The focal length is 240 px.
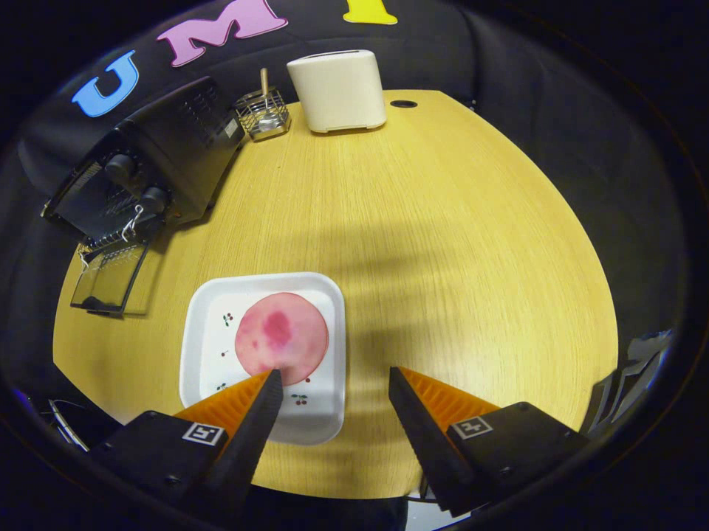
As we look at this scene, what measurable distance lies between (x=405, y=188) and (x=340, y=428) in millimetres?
266

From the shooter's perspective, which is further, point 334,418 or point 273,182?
point 273,182

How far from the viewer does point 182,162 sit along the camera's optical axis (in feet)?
0.660

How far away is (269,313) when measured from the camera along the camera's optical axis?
199mm

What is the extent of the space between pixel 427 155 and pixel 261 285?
0.877 feet

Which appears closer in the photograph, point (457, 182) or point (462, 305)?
point (462, 305)

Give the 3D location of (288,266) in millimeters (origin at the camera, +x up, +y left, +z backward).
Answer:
(-1, 62, -222)

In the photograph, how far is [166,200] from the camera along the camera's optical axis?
205 mm

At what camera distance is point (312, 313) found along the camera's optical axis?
0.636 ft

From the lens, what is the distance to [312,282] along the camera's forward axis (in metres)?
0.203

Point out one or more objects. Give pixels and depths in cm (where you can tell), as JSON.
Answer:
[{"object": "small wire basket", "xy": [262, 112]}, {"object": "black toaster oven", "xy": [151, 166], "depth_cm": 16.2}, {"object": "white square plate", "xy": [210, 346], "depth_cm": 19.2}, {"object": "cream pop-up toaster", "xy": [337, 90]}, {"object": "round wooden table", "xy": [447, 243], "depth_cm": 20.8}]

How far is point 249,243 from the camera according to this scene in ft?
0.802

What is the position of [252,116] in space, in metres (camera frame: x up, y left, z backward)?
(0.324, 0.181, -0.339)

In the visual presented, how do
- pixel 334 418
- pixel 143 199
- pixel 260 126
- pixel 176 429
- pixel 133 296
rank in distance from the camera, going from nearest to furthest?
pixel 176 429
pixel 334 418
pixel 143 199
pixel 133 296
pixel 260 126

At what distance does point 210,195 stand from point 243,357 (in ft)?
0.784

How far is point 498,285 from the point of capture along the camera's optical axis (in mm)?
181

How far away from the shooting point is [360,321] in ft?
0.614

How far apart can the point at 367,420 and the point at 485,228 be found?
21.9 cm
